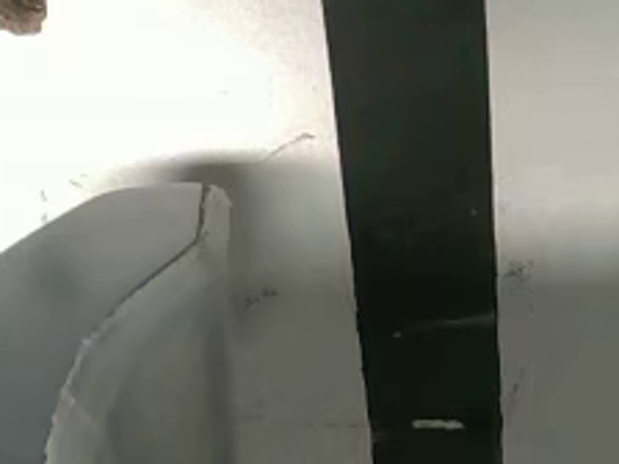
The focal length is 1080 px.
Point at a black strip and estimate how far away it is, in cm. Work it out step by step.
Position in the image: (424, 244)
Endpoints: (351, 251), (492, 245)
Apparent span = sqrt((492 - 351)^2 + (251 - 245)^2) = 141 px
True span: about 1.9 cm
Distance = focal length * true span / apparent span = 1080 * 1.9 / 141 = 14.6 cm
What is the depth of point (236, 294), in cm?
16.1
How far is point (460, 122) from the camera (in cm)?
14.1
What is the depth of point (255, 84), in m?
0.14
